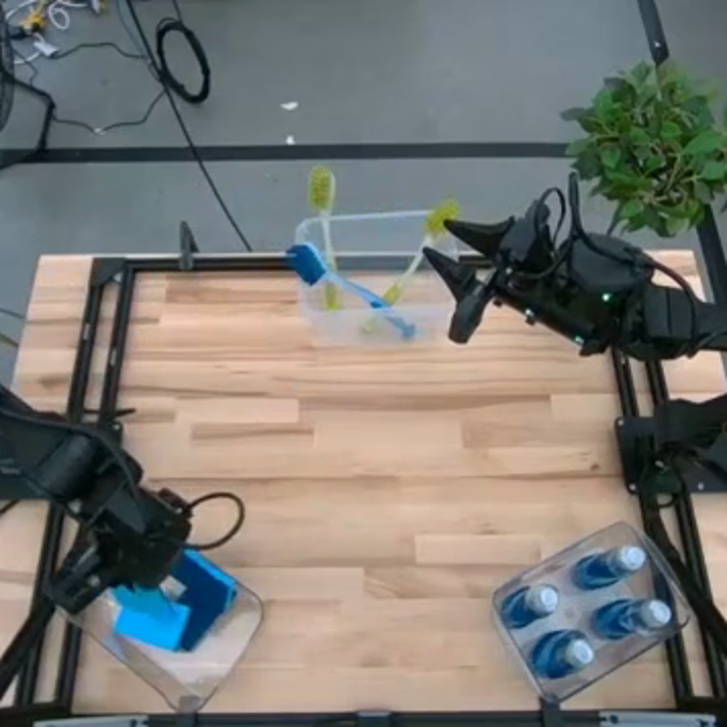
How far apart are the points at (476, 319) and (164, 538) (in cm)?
38.9
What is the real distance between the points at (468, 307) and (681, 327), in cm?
21.2
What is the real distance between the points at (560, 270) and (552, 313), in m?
0.047
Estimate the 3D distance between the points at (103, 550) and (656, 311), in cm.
64.8
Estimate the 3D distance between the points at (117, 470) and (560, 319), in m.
0.481
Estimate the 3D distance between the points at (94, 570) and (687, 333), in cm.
68.9
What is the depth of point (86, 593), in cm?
70.8
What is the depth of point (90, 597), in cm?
71.4
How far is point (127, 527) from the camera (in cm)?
64.7
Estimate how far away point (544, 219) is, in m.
0.713
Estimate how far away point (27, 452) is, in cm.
63.0
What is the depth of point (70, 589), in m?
0.704
